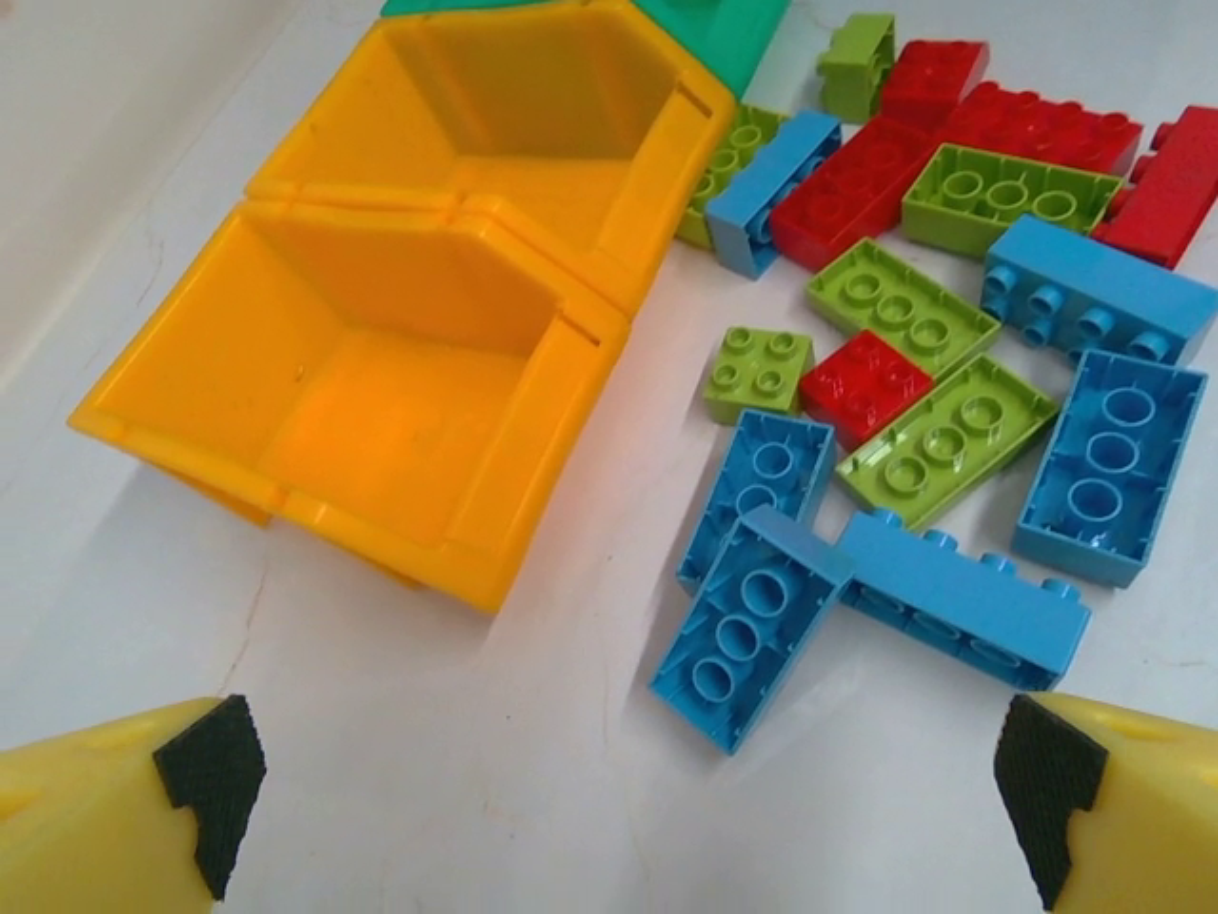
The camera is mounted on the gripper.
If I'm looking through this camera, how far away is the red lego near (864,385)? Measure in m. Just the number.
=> 0.250
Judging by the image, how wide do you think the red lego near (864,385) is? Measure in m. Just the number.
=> 0.035
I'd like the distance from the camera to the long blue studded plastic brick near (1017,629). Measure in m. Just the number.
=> 0.188
